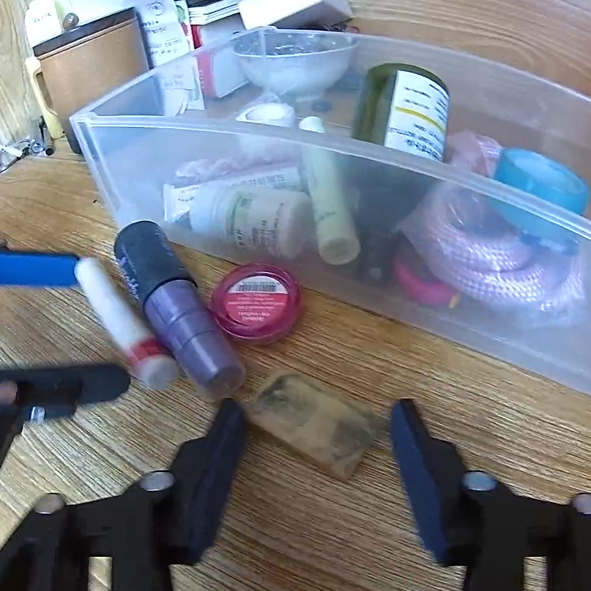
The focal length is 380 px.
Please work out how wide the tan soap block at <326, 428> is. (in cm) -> 2.3 cm.
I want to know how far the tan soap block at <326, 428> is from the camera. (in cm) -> 11.7 cm.
